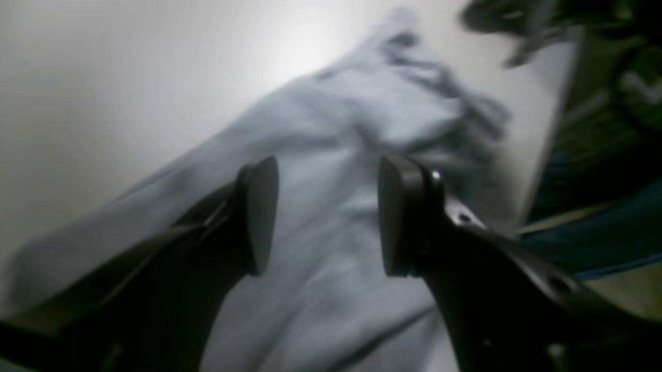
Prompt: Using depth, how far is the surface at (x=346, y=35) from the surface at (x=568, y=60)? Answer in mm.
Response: ~469 millimeters

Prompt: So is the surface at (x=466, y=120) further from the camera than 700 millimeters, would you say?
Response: no

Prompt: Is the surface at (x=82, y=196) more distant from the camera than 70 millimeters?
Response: yes

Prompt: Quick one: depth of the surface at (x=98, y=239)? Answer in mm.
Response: ~145 millimeters

